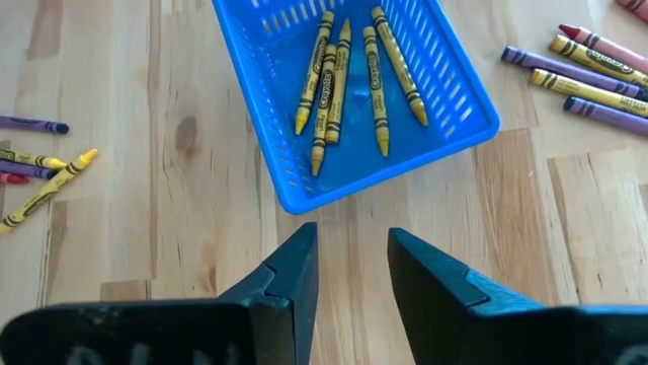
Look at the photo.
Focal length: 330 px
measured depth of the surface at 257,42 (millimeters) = 235
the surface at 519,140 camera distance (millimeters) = 207
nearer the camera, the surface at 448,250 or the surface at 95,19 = surface at 448,250
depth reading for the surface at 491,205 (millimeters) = 203
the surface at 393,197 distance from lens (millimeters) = 212
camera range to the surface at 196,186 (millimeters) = 235
